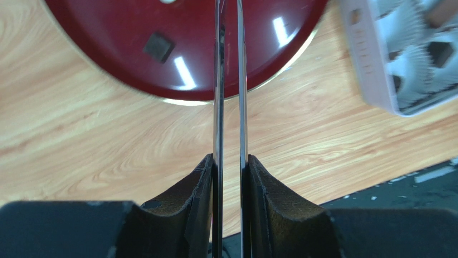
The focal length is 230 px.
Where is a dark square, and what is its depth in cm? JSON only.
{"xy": [158, 48], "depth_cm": 25.1}
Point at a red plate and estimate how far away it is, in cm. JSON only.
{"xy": [110, 26], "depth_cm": 25.7}
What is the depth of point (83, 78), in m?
0.276
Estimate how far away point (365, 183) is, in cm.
34.5
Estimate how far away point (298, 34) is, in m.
0.261
